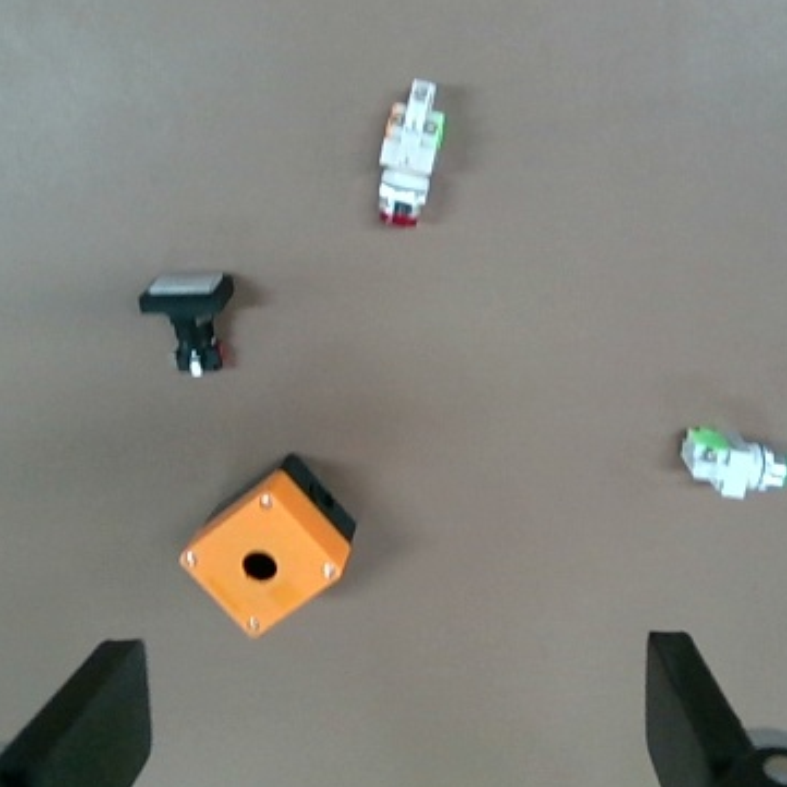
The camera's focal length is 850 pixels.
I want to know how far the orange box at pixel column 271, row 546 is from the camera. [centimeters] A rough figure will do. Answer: Roughly 51 centimeters from the viewpoint.
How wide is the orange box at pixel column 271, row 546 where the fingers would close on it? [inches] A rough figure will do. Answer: Just about 4 inches.
